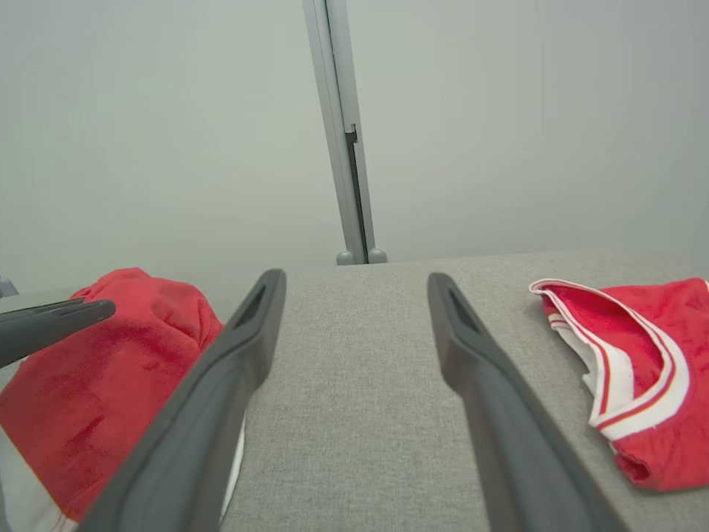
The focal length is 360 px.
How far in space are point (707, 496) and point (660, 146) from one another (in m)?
0.620

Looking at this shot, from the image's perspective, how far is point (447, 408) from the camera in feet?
0.835

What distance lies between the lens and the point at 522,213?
68.3 cm

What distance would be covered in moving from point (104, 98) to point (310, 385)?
0.735 meters

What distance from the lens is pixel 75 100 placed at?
0.697m

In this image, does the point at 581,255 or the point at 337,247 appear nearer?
the point at 581,255

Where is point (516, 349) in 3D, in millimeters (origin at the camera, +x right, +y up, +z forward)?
(134, -68, 295)

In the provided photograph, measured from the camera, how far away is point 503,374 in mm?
70

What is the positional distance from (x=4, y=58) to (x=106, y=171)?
0.273 m

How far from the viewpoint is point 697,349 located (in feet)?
0.782

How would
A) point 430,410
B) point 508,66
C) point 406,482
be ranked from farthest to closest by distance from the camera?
point 508,66
point 430,410
point 406,482

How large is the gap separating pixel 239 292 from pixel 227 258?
0.416m

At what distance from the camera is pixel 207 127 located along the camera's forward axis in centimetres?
68.9

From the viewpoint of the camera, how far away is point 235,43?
2.004ft

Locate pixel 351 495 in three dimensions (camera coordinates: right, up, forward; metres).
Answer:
(-0.002, -0.137, 0.214)

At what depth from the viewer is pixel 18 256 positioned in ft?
3.038

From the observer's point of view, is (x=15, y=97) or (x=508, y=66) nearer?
(x=508, y=66)
